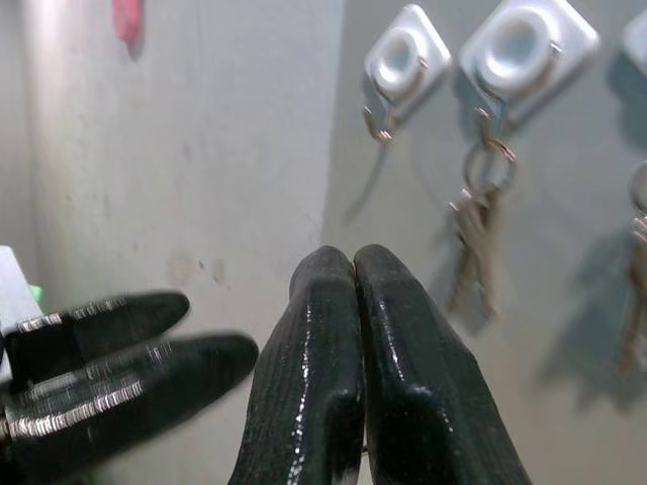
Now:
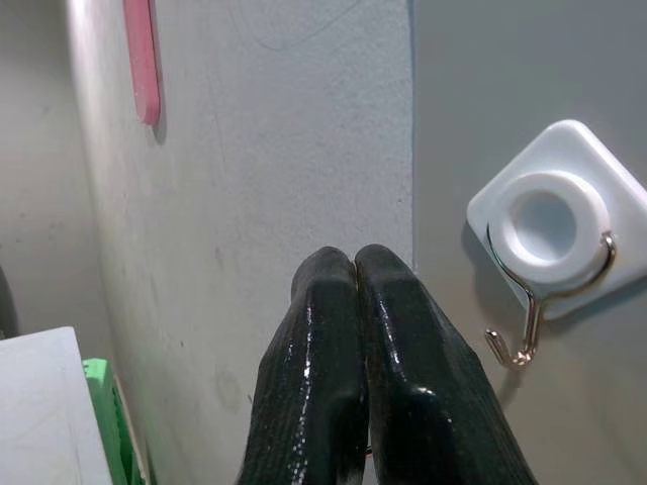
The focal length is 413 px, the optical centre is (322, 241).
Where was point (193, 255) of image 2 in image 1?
[158, 157]
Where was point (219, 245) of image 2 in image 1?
[188, 140]
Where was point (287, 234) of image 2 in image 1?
[252, 113]
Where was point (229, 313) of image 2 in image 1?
[191, 197]
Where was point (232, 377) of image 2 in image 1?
[186, 254]
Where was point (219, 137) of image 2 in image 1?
[199, 46]
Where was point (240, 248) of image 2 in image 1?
[208, 136]
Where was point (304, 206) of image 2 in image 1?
[268, 88]
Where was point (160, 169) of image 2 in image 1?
[130, 84]
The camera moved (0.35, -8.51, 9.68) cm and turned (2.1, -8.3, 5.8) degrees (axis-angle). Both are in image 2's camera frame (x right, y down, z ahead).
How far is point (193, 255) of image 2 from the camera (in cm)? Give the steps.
In image 1: (158, 157)
Lens distortion: small
With the camera's turn undone = (158, 157) rotated by (-2.1, 8.3, -5.8) degrees = (218, 189)
Shift in y = 189 − 255 = -66 px
Pixels from centre = 189 − 241 = -52 px
Depth = (focal length × move down − pixels from centre × move ahead) / shift = (413 × (-8.51) − (-52) × 9.68) / (-66) = (-3514.63 − (-503.36)) / (-66) = -3011.27 / (-66) = 45.6 cm
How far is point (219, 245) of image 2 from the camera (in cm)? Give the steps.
In image 1: (188, 140)
Lens distortion: small
With the camera's turn undone = (188, 140) rotated by (-2.1, 8.3, -5.8) degrees = (244, 170)
Shift in y = 170 − 245 = -75 px
Pixels from centre = 170 − 241 = -71 px
Depth = (focal length × move down − pixels from centre × move ahead) / shift = (413 × (-8.51) − (-71) × 9.68) / (-75) = (-3514.63 − (-687.28)) / (-75) = -2827.35 / (-75) = 37.7 cm
